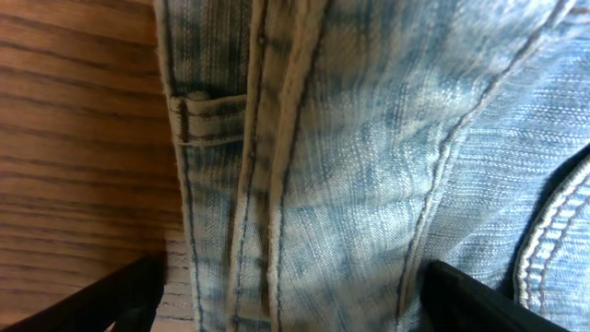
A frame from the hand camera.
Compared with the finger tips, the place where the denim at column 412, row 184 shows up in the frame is higher.
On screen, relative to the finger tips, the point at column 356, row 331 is lower.
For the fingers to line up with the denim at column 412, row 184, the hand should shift 3.4 cm right.
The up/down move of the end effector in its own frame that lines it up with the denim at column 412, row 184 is 3.0 cm up.
